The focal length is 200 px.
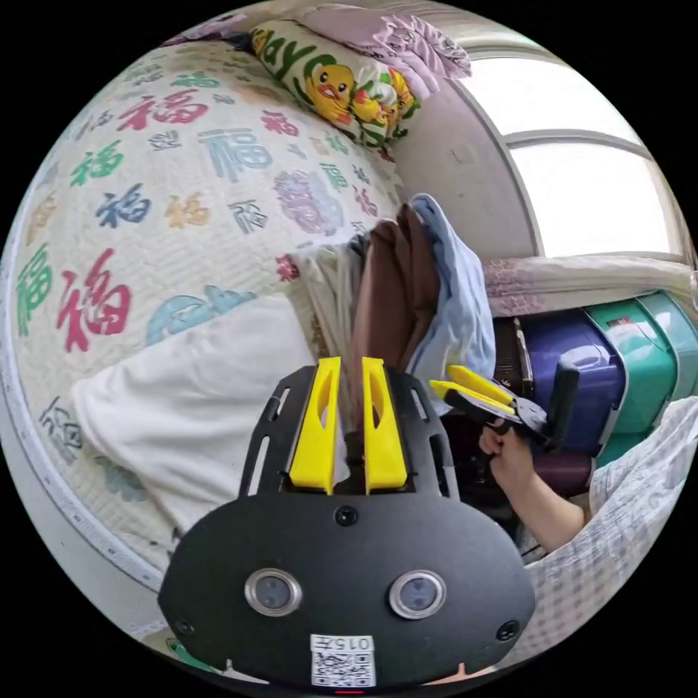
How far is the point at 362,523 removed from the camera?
4.4 centimetres

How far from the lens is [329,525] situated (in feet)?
0.14
